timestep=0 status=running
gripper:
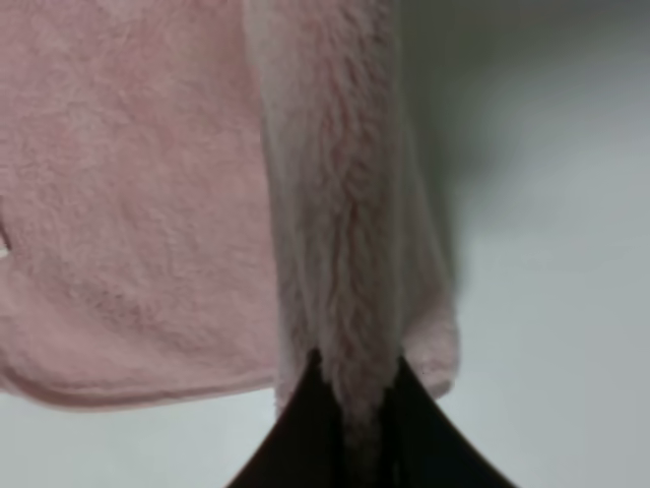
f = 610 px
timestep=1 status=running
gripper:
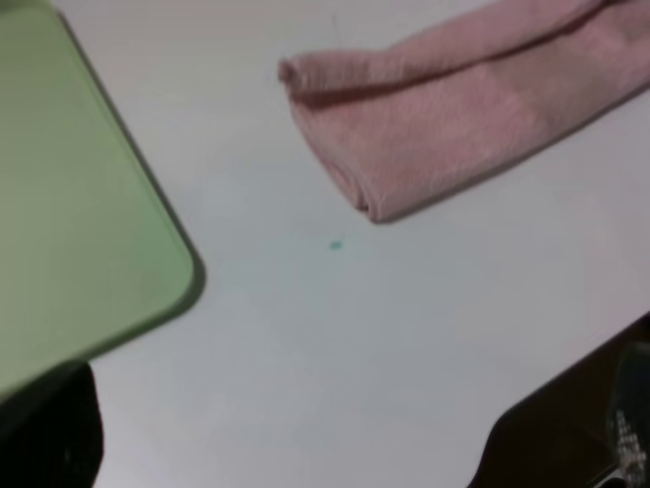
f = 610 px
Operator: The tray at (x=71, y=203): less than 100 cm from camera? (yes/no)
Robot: yes
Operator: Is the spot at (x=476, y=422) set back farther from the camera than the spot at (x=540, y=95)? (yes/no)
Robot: no
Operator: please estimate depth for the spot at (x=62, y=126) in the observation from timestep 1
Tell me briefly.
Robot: Roughly 50 cm from the viewpoint.
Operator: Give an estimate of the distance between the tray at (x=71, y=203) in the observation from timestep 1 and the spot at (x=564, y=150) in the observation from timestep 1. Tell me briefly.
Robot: Straight line: 38 cm.
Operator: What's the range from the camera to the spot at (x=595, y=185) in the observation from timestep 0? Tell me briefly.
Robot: Maybe 22 cm.
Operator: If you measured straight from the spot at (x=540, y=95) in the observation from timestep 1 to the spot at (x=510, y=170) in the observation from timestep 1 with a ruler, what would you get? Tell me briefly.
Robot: Around 6 cm.
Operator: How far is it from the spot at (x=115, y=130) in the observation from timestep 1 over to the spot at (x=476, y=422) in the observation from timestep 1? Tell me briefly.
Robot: roughly 35 cm
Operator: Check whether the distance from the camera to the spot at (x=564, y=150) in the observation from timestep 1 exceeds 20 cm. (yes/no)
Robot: yes
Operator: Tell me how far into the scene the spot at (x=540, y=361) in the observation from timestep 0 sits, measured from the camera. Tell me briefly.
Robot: Looks like 24 cm.
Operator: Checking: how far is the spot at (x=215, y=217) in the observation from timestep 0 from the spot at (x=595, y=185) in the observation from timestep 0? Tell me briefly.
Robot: Approximately 14 cm.
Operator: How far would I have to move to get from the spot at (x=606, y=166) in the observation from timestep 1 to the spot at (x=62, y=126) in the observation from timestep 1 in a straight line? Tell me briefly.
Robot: Around 43 cm, point to point.
